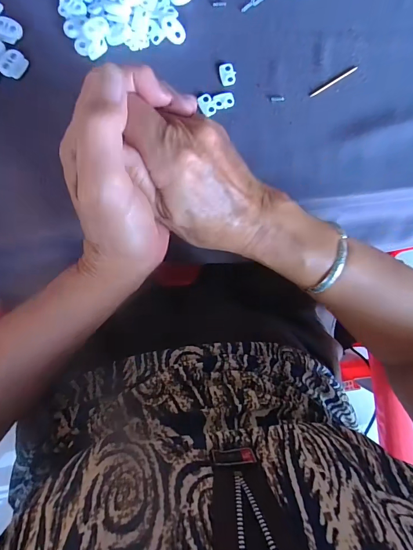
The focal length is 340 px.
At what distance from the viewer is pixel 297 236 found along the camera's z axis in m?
0.24

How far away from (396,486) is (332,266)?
141mm

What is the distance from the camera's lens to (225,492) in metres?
0.18

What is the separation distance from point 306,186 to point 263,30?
0.15m

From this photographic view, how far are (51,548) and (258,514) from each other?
10.3cm

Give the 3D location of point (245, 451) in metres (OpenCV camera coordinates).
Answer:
(0.024, 0.107, 0.207)

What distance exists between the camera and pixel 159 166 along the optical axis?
189 millimetres

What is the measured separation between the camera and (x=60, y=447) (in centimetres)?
25.9

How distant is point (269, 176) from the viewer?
0.32 m

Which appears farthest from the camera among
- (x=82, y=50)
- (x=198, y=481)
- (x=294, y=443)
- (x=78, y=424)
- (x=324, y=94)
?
(x=324, y=94)

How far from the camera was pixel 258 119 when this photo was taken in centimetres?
30.9

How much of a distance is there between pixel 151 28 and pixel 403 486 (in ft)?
1.27

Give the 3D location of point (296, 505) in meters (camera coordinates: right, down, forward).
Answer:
(0.047, 0.121, 0.178)

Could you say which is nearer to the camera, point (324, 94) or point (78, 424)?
point (78, 424)

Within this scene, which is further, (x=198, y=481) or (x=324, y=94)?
(x=324, y=94)

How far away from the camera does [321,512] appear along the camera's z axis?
0.17 metres

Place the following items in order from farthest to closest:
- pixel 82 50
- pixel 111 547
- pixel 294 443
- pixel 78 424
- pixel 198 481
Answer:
pixel 82 50, pixel 78 424, pixel 294 443, pixel 198 481, pixel 111 547

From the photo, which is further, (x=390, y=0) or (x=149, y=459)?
(x=390, y=0)

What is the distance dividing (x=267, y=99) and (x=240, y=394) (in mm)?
255

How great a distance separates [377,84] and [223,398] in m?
0.32

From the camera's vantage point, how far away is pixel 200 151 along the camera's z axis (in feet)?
0.63

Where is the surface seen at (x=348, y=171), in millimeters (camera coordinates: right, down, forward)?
(134, -98, 320)

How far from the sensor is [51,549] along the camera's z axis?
0.17 m
